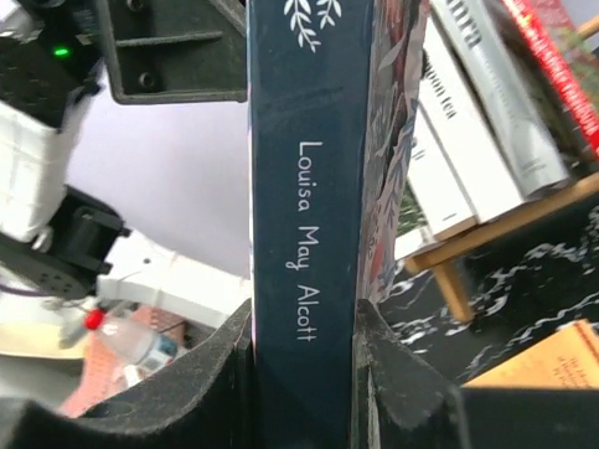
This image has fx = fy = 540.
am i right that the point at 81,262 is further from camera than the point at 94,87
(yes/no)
Yes.
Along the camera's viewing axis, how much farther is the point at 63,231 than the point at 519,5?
7.8 centimetres.
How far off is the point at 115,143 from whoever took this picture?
78.4 centimetres.
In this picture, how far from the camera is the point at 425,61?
48.5 centimetres.
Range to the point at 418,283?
68.5 centimetres.
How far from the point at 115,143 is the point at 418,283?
46.6 centimetres.
